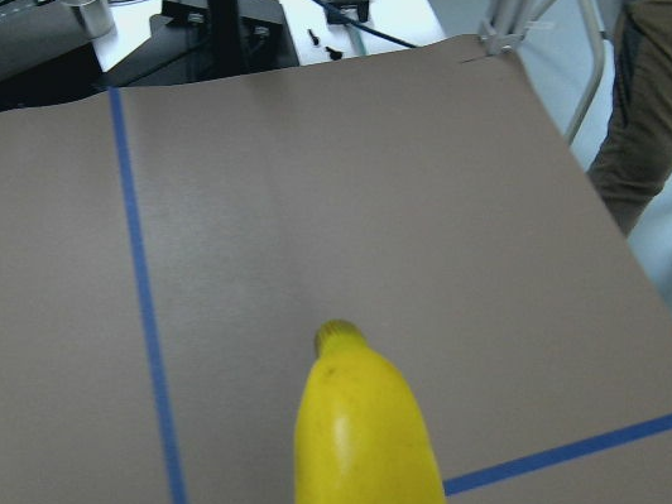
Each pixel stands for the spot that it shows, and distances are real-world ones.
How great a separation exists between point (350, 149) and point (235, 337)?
20.2 centimetres

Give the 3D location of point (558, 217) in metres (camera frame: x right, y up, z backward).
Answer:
(0.193, 0.030, -0.509)

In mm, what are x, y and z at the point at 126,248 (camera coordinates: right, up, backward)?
(-169, 3, -468)

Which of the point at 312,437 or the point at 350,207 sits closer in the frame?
the point at 312,437

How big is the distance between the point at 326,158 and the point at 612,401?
0.301 meters

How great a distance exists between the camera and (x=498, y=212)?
1.664 ft

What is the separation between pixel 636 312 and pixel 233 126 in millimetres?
377

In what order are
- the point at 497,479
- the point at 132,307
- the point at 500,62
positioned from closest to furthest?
the point at 497,479, the point at 132,307, the point at 500,62

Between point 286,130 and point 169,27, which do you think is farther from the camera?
point 169,27

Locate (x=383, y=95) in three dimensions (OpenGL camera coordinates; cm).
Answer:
(4.5, 15.0, -56.1)

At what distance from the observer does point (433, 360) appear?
0.441 metres

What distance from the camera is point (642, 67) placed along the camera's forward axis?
3.633ft

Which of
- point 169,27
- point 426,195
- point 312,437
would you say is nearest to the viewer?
point 312,437

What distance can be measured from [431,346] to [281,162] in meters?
0.207

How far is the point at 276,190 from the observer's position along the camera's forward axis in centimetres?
50.3

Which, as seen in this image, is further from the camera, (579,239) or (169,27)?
(169,27)

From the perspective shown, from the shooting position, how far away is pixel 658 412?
43.4cm

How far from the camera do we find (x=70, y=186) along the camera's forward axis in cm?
49.2

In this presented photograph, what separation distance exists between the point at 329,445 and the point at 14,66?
0.613 meters

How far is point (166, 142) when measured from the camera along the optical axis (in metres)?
0.520

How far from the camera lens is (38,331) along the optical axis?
0.430 metres

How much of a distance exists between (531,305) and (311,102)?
269 mm

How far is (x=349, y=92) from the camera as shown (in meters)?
0.561
